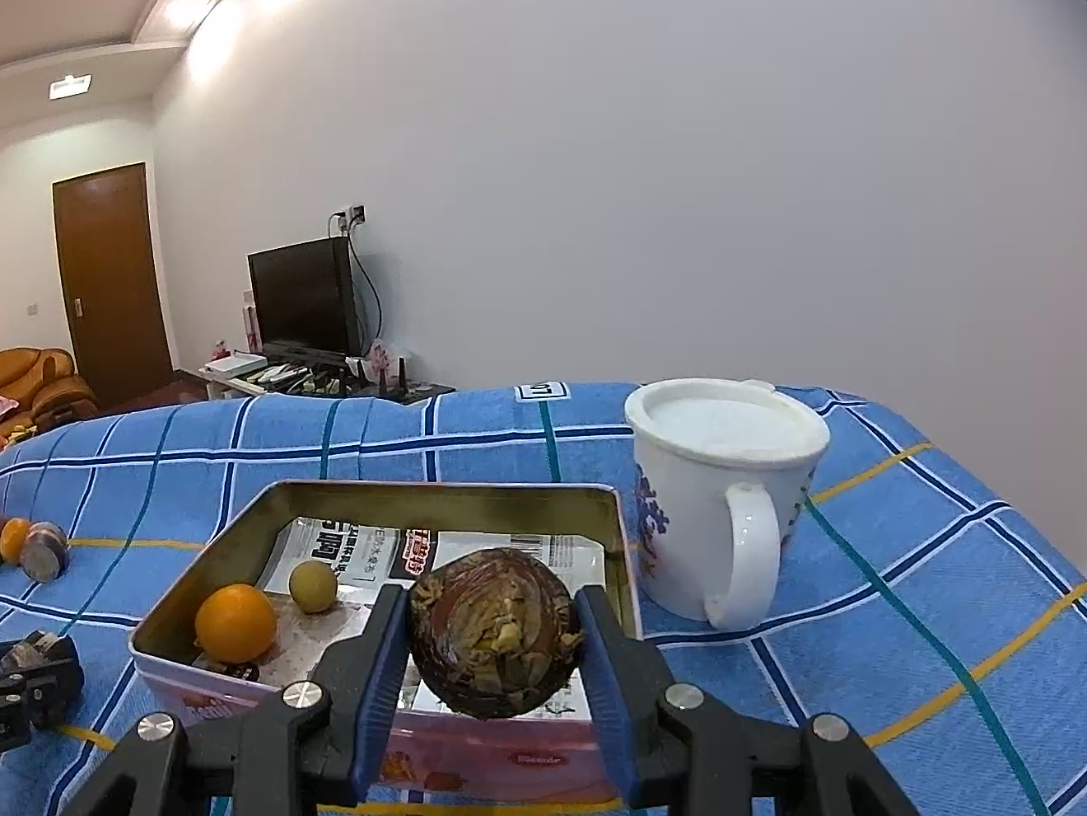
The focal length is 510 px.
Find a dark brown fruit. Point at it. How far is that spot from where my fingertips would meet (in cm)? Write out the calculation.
Where the fingertips would meet: pixel (492, 608), depth: about 12.9 cm
Dark brown fruit: pixel (493, 639), depth: about 9.9 cm
Ahead = object depth - fingertip depth = 9.9 - 12.9 = -3.0 cm
Right of the fingertips: about 0.0 cm
Down from the fingertips: about -0.2 cm
Distance = sqrt(ahead^2 + right^2 + down^2) = sqrt((-3.0)^2 + 0.0^2 + (-0.2)^2) = 3.0 cm
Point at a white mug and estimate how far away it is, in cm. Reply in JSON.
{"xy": [727, 456], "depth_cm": 18.1}
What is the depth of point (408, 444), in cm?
33.3
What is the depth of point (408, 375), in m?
1.790
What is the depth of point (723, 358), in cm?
105.5
